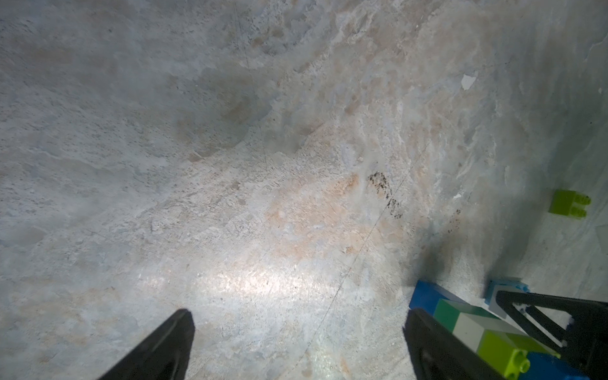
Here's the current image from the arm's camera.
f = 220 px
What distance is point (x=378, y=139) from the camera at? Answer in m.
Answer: about 0.21 metres
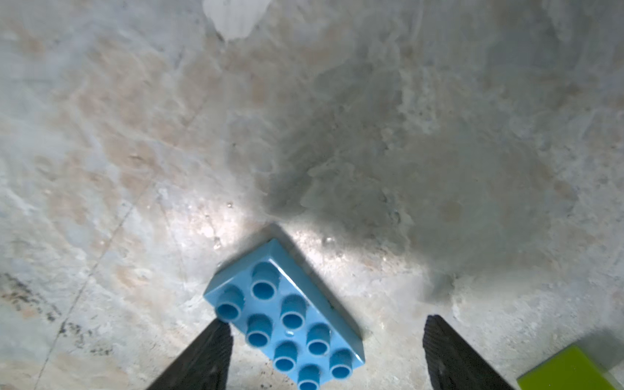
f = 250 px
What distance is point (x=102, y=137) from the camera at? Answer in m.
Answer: about 0.08 metres
